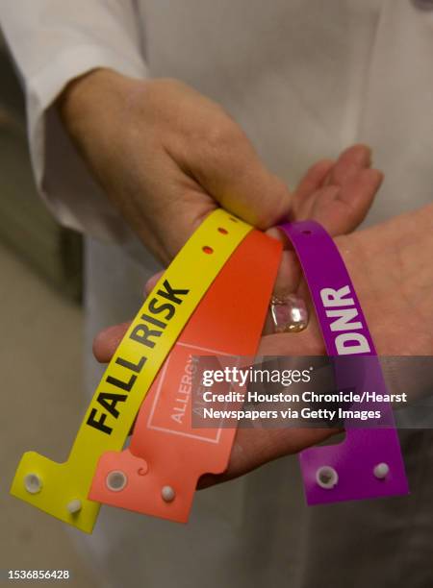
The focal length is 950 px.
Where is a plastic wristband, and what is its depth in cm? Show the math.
Pixel: (129, 376)
Endpoints: (45, 511), (230, 214)
Size in pixels = √((230 - 45)² + (511 - 214)²) = 350 px
True size ≈ 12.9 cm
Depth = focal length × true size / size in pixels = 950 × 12.9 / 350 = 35.0 cm
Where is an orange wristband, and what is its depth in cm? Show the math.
Pixel: (169, 395)
Endpoints: (135, 510), (267, 236)
Size in pixels = √((267 - 135)² + (510 - 236)²) = 304 px
True size ≈ 11.0 cm
Depth = focal length × true size / size in pixels = 950 × 11.0 / 304 = 34.4 cm
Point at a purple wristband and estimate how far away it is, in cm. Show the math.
Pixel: (354, 340)
Endpoints: (318, 223), (366, 498)
Size in pixels = √((366 - 318)² + (498 - 223)²) = 279 px
True size ≈ 10.6 cm
Depth = focal length × true size / size in pixels = 950 × 10.6 / 279 = 36.1 cm
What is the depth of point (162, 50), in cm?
47.7
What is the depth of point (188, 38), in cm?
45.8
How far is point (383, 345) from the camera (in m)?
0.370
